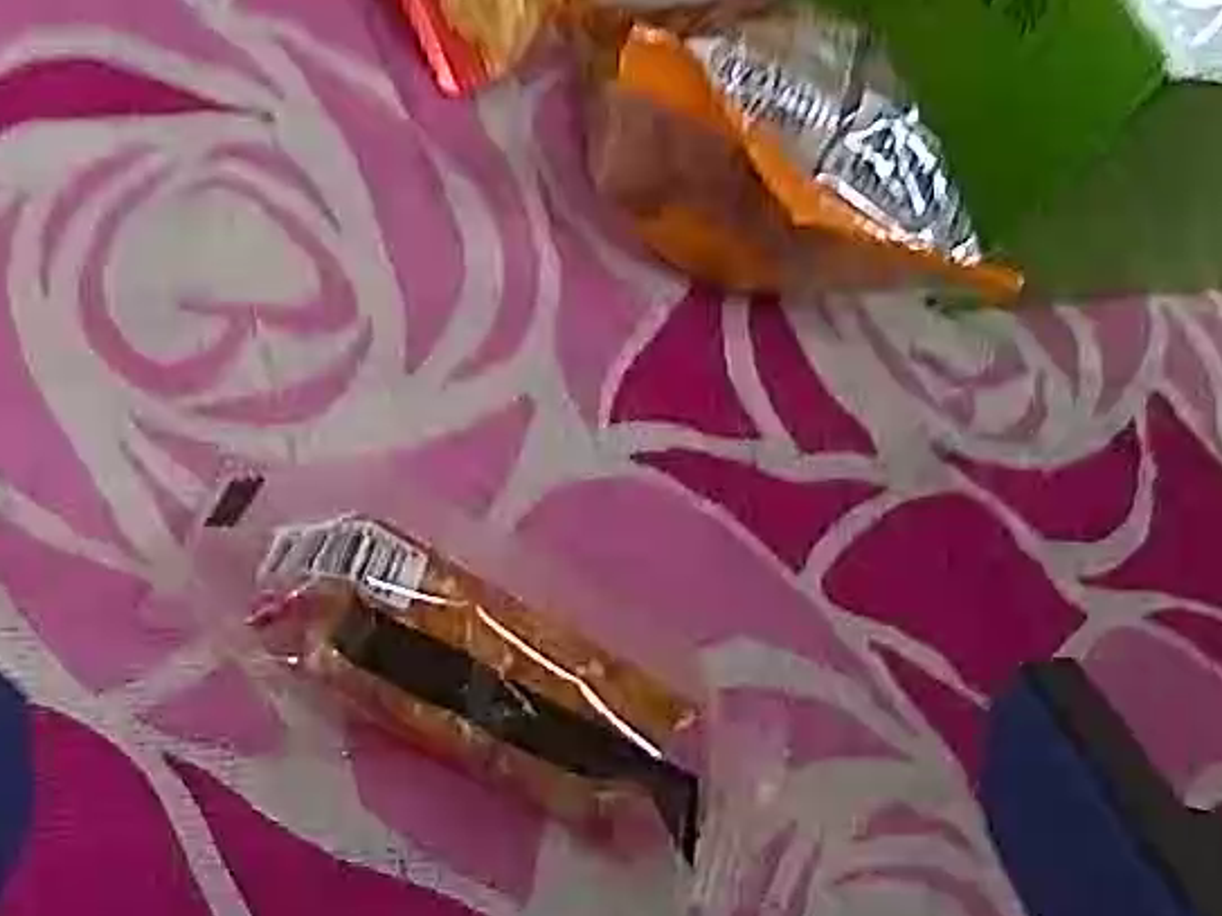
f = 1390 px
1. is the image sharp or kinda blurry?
Somewhat blurry and soft
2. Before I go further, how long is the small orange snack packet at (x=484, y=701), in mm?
The estimated length of the small orange snack packet at (x=484, y=701) is 61 millimetres.
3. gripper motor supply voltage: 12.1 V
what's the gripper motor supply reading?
12.1 V
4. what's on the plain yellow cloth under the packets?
The cloth is pink with pale rose patterns, not plain yellow
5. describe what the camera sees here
Several shiny plastic packets lie on a pink and magenta cloth with pale rose patterns, with dark blue shapes at the lower edges.
